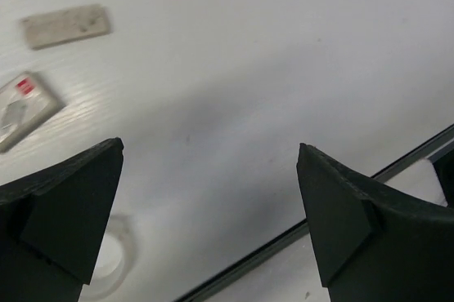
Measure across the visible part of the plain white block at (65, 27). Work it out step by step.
Actual size ≈ 2.2 cm
Edges: (62, 10), (69, 41)
Apparent size = √((69 − 62)² + (41 − 10)²) = 32 px
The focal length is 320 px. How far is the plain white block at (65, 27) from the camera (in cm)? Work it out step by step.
Distance from the camera = focal length × actual size ÷ apparent size = 320 × 2.2 ÷ 32 = 22.0 cm
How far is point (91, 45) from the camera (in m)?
0.234
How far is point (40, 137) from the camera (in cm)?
22.3
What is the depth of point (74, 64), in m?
0.230
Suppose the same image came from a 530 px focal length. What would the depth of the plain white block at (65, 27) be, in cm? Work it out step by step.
Distance from the camera = focal length × actual size ÷ apparent size = 530 × 2.2 ÷ 32 = 36.4 cm
